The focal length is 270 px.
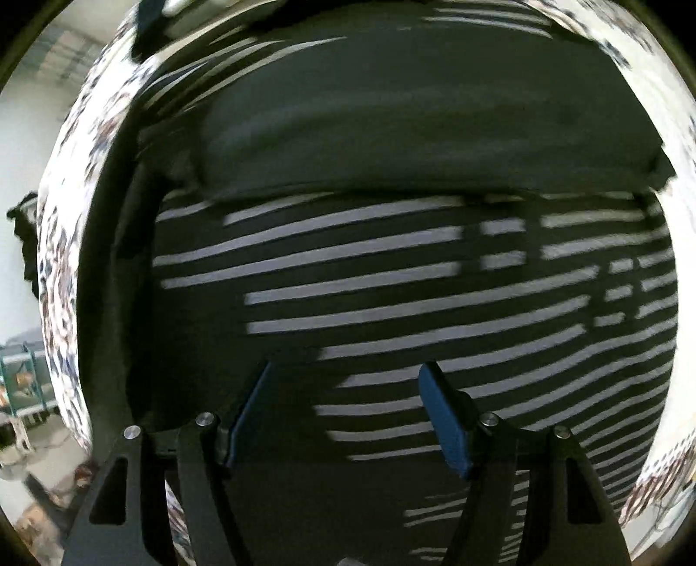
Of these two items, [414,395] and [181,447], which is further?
[414,395]

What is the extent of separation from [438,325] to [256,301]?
0.357 feet

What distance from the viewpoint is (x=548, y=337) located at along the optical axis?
0.13 metres

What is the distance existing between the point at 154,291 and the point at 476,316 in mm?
227

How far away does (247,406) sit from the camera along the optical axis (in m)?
0.08

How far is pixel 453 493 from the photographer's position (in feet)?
0.43

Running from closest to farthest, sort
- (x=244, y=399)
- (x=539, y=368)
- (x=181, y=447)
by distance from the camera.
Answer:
(x=181, y=447) < (x=244, y=399) < (x=539, y=368)

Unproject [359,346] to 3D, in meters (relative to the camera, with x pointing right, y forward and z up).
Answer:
(0.009, 0.150, -0.029)

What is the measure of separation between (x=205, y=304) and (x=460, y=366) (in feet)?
0.55

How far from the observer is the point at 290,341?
0.16 m

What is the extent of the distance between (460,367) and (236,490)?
0.20m

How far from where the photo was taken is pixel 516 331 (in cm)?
13.1

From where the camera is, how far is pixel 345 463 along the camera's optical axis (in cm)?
15.6

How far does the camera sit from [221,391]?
0.17 metres

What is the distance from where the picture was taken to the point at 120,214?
15.5cm

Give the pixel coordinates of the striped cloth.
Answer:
(392, 279)

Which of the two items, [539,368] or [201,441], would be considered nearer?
[201,441]

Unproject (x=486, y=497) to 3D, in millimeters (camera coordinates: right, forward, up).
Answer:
(33, 42, -47)
